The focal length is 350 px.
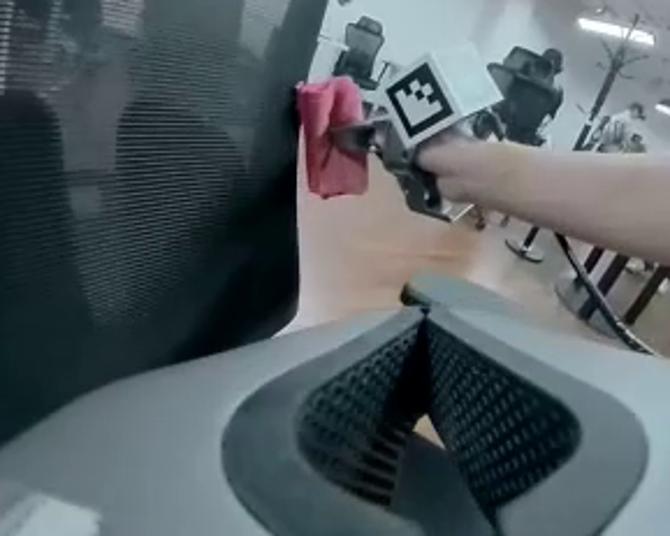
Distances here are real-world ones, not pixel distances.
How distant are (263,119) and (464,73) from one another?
0.647 feet

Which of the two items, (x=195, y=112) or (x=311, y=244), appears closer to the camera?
(x=195, y=112)

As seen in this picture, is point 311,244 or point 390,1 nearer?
point 311,244

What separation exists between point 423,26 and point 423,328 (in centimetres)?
413.3

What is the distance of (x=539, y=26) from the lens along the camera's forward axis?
3.204 m

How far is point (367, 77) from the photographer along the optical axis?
130.85 inches

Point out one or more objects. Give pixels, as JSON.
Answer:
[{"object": "backrest", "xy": [40, 117]}]

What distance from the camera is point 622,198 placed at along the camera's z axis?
20.4 cm

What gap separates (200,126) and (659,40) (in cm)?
543.1

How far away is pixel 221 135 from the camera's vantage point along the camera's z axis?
299 millimetres

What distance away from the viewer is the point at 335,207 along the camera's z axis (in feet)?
6.572

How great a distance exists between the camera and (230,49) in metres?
0.271

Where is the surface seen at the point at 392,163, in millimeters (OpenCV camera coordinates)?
(54, -98, 324)

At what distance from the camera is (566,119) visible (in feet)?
10.243

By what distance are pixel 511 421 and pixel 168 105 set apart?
29.5cm

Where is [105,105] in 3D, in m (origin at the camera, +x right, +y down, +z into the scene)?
(-0.170, -0.102, 0.222)

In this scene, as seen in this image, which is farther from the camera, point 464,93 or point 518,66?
point 518,66

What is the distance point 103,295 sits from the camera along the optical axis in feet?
0.885
